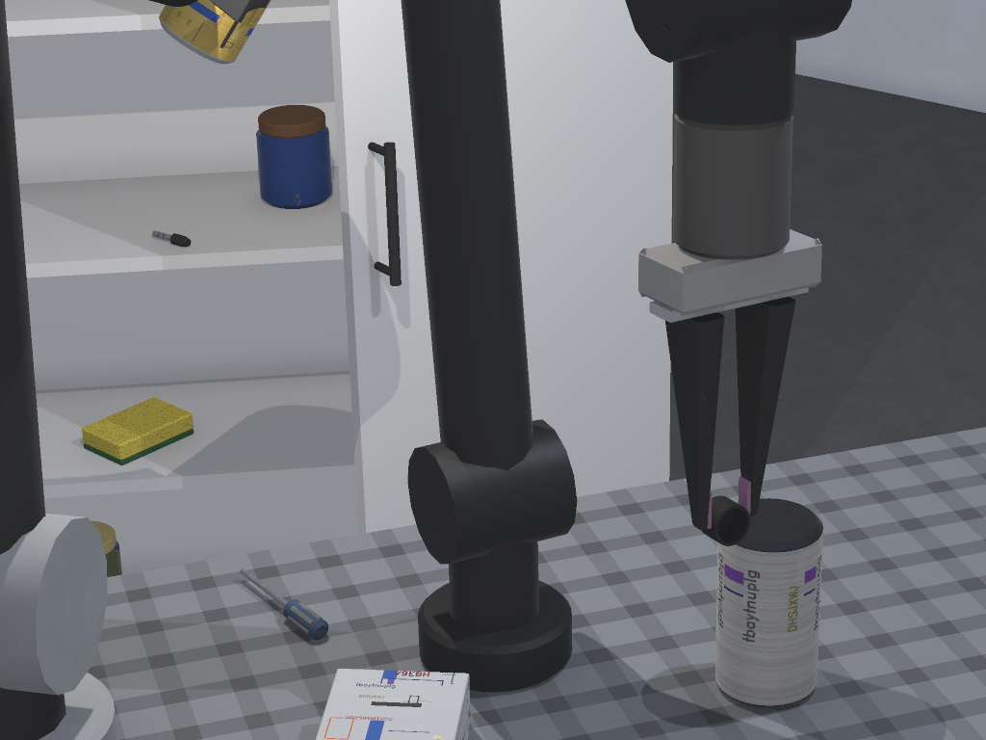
1. Is it more than 9 ft from the camera to the can @ (770,607)?
A: No
B: Yes
A
2. Is it more than 3 ft from the camera to the cap @ (728,521)?
A: Yes
B: No
A
3. Is it more than 8 ft from the camera to the screwdriver @ (296,611)?
A: No
B: Yes
A
